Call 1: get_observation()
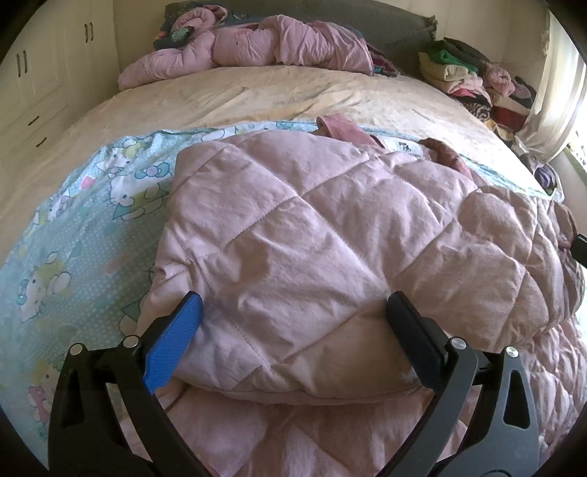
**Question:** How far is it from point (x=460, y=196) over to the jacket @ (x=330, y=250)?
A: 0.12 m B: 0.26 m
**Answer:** A

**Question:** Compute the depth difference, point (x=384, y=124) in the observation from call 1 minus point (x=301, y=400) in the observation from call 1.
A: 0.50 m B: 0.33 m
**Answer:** B

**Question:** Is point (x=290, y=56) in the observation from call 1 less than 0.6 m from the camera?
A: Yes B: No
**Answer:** B

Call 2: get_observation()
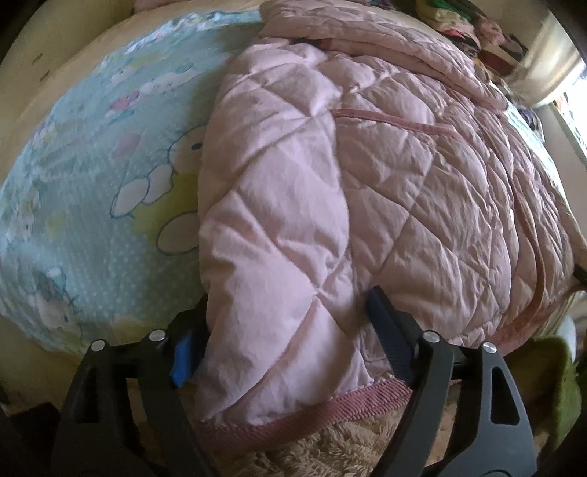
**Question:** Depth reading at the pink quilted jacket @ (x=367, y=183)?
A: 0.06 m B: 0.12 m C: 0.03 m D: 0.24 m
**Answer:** B

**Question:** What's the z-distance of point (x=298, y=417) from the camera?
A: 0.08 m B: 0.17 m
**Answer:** A

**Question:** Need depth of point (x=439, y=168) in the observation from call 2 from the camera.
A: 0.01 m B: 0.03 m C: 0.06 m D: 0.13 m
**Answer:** D

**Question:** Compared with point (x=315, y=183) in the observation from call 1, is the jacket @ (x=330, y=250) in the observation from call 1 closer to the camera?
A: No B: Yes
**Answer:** B

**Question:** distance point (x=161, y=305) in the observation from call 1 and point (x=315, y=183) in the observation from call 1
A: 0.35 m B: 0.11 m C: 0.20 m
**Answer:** B

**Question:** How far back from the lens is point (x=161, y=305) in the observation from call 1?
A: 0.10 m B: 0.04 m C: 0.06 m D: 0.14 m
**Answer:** A

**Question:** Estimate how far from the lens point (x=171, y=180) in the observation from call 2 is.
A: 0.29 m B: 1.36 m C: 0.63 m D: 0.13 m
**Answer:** D

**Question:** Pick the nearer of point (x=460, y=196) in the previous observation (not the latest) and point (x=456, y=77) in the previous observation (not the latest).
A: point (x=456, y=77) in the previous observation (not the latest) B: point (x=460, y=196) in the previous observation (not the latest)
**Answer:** B

